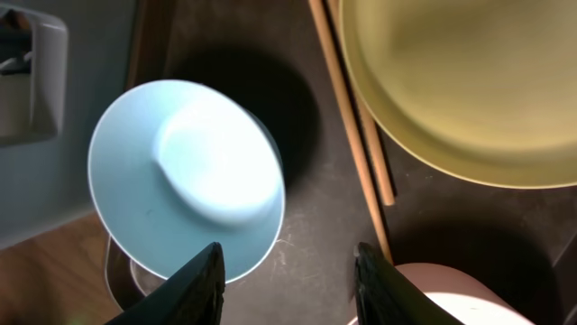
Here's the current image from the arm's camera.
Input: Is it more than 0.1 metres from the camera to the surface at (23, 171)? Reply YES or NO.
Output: YES
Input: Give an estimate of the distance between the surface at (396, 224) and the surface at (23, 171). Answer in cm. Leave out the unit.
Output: 21.4
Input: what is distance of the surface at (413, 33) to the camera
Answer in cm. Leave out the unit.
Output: 16.0
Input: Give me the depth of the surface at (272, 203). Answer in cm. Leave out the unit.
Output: 19.0
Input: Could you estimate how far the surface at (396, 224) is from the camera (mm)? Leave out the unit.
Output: 189
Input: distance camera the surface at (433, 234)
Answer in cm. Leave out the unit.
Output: 18.5
